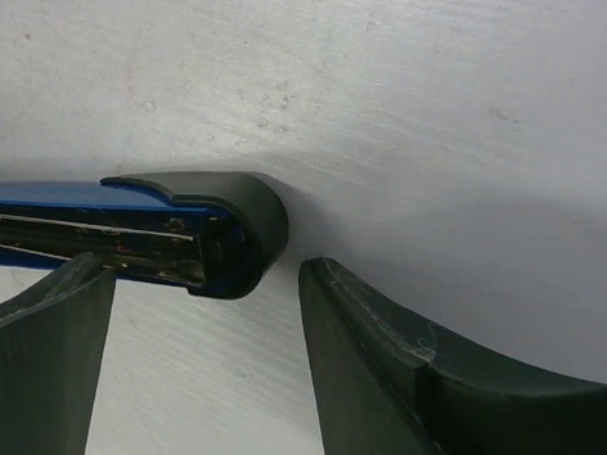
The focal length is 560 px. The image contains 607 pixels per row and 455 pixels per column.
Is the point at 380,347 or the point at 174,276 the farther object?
the point at 174,276

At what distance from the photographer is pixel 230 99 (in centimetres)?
14.8

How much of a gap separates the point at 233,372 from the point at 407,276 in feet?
0.227

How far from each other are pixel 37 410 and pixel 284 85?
9.3 centimetres

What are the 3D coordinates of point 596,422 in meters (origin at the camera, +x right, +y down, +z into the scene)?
(0.022, 0.015, 0.047)

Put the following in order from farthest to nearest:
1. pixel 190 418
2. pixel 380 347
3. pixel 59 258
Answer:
pixel 190 418 → pixel 59 258 → pixel 380 347

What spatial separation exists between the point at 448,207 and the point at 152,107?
0.086 metres

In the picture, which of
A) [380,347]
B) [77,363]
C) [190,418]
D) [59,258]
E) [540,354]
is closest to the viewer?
[380,347]

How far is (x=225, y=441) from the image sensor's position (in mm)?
194

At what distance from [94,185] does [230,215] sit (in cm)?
6.1

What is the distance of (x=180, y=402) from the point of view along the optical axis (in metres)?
0.197

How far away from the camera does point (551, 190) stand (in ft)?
0.409

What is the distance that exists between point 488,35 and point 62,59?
12.5 centimetres

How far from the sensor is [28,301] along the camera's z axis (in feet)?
0.321

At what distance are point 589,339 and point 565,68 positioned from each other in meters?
0.059

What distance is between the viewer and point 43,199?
16.1 cm

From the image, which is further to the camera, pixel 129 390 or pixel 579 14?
pixel 129 390

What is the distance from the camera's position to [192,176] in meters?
0.155

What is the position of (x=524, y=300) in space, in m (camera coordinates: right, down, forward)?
(0.049, 0.016, 0.135)

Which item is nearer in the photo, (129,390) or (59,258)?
(59,258)

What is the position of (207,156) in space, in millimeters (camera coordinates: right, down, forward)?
(-28, -20, 157)

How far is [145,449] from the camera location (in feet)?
0.708

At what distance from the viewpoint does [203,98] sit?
0.151 m
